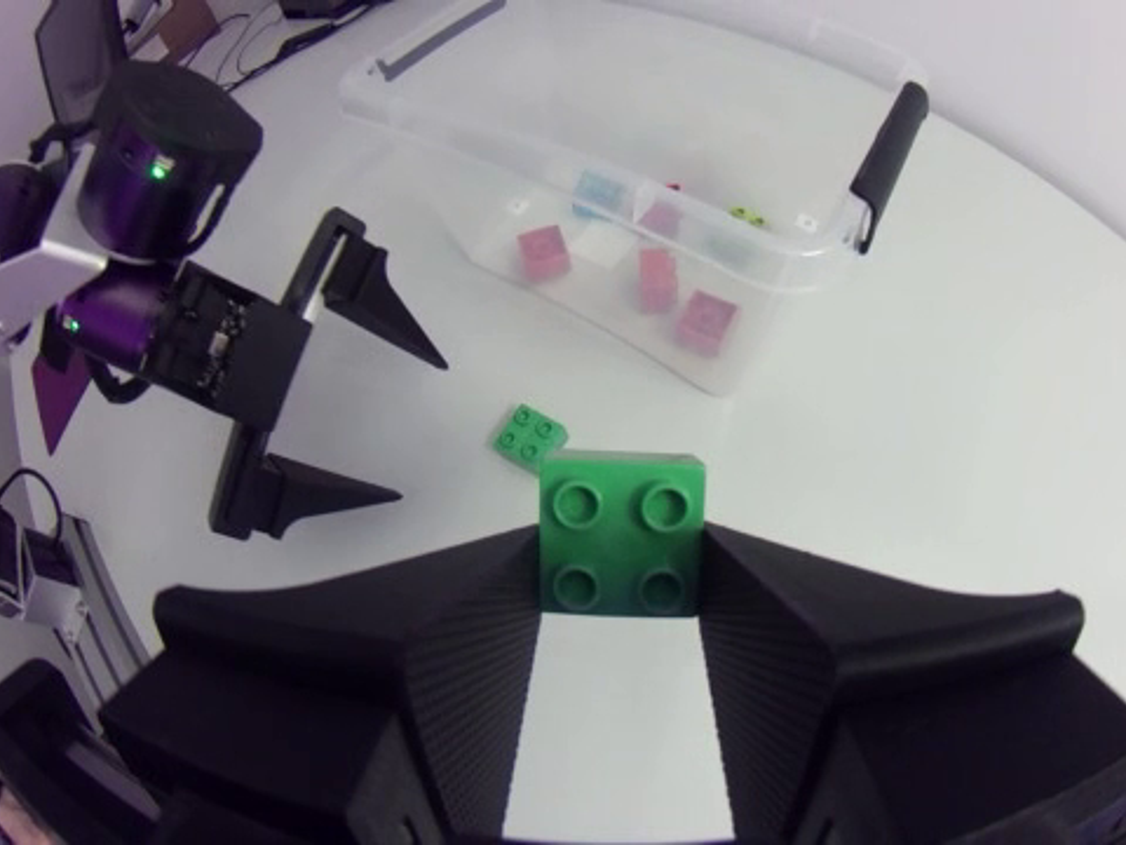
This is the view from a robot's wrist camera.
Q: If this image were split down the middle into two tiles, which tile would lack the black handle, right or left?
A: left
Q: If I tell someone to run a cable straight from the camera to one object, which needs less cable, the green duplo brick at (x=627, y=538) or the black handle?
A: the green duplo brick
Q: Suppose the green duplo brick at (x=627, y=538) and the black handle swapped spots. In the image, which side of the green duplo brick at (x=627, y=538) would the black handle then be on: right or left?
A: left
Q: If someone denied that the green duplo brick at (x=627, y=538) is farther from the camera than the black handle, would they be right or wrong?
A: right
